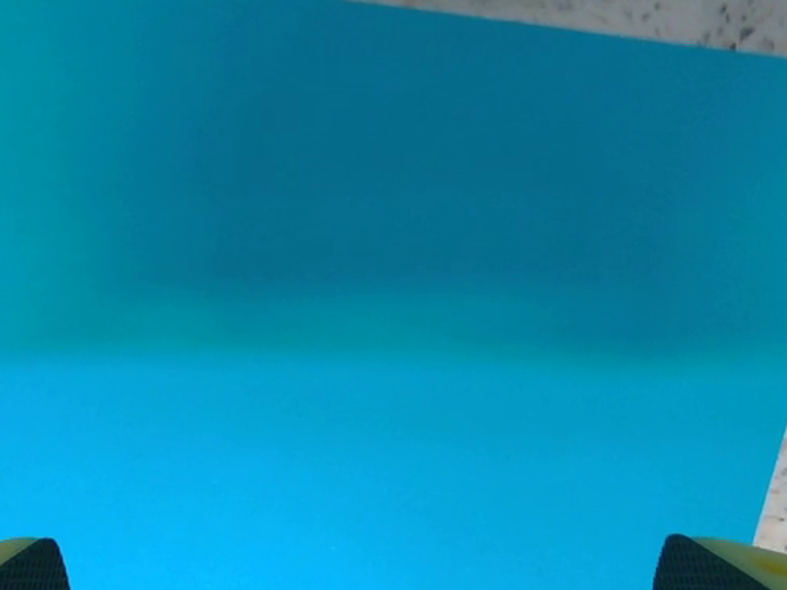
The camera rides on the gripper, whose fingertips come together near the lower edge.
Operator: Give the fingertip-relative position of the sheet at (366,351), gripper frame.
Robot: 0.2 centimetres right, 0.9 centimetres up and 5.6 centimetres forward
